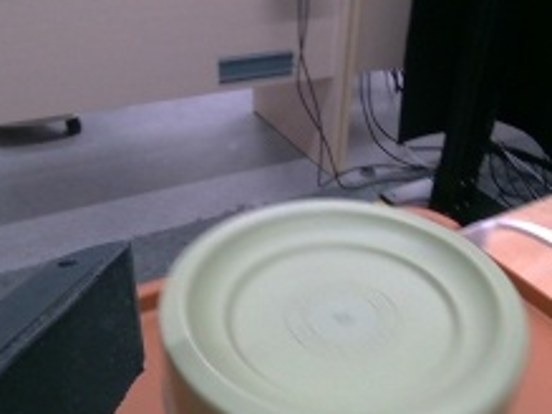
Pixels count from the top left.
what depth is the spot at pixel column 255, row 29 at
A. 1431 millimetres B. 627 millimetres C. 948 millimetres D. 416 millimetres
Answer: A.
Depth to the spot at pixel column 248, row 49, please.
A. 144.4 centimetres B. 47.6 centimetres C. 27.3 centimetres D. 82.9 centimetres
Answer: A.
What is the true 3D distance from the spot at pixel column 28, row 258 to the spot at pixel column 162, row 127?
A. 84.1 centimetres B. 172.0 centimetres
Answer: A.
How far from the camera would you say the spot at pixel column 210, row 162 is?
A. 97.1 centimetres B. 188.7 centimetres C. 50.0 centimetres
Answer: B.
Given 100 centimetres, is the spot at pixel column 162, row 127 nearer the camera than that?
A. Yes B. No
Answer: B.
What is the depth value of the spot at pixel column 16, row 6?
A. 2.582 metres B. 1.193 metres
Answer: B.
